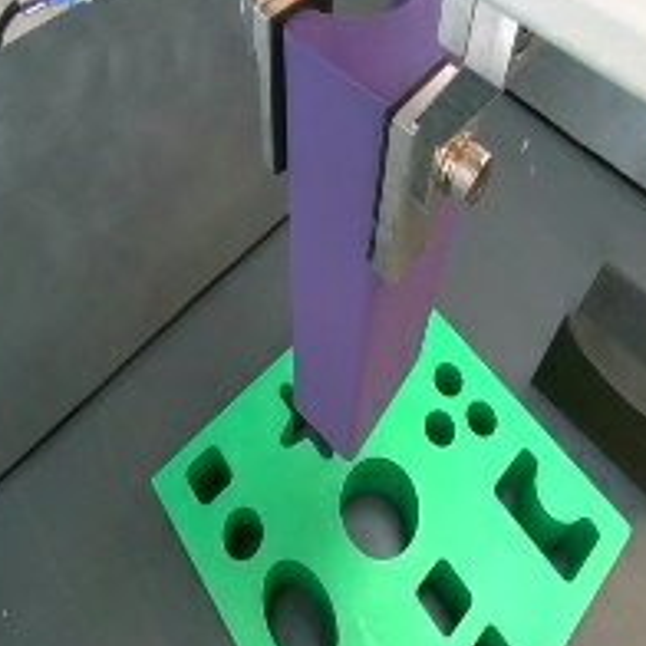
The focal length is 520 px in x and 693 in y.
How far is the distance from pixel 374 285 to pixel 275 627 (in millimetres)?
267

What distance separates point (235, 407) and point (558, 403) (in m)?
0.266

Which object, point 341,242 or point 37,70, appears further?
point 37,70

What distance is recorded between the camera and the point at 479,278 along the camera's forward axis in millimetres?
496

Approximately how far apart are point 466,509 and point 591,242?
28.5 centimetres

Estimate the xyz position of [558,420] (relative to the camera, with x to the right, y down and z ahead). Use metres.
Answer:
(0.196, 0.061, 0.436)

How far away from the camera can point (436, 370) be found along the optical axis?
0.399 meters

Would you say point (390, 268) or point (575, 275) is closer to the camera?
point (390, 268)

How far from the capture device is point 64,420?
424 millimetres

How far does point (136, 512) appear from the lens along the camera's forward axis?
1.295ft

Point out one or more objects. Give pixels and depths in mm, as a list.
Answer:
- green board [525, 581]: 333 mm

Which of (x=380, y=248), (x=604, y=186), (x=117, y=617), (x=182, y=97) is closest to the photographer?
(x=380, y=248)

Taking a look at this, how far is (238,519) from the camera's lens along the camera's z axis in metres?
0.357

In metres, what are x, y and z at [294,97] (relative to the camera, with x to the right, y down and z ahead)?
(-0.008, -0.045, 0.136)

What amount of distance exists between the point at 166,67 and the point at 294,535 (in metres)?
0.307

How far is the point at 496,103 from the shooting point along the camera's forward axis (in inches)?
23.84

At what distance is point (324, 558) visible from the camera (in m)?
0.336

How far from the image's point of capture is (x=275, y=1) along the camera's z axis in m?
0.128
